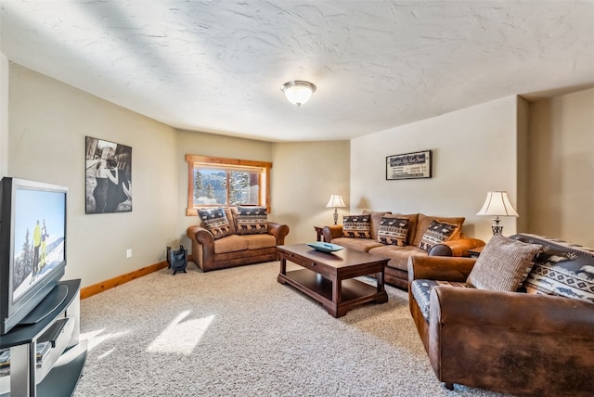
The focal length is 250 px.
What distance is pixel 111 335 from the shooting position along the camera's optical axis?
2.02m

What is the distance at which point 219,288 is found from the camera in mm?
3066

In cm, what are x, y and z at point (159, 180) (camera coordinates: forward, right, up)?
(391, -216, 28)

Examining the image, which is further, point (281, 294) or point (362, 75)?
point (281, 294)

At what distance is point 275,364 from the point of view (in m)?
1.69

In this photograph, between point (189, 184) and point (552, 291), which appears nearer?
point (552, 291)

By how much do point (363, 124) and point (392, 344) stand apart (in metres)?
3.13

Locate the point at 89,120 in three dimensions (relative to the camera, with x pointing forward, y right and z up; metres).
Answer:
(2.83, -2.35, 0.89)

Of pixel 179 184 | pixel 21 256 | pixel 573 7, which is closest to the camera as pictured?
pixel 21 256

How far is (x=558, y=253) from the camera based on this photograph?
1.59 metres

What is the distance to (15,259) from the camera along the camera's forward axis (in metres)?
1.17

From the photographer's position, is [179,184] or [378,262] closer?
[378,262]

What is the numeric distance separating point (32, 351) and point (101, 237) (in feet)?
7.28

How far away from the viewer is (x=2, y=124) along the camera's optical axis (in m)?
2.08

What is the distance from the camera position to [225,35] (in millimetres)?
1758

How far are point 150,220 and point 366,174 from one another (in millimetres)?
3709

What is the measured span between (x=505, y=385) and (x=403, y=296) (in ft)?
4.89

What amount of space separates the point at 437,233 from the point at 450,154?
1182mm

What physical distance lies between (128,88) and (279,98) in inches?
63.2

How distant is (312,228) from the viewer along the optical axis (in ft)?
17.2

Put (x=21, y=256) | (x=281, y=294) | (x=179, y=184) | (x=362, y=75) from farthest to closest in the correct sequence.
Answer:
(x=179, y=184)
(x=281, y=294)
(x=362, y=75)
(x=21, y=256)

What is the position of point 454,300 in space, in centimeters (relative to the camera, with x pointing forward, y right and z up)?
(143, 90, -58)

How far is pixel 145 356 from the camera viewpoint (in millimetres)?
1766
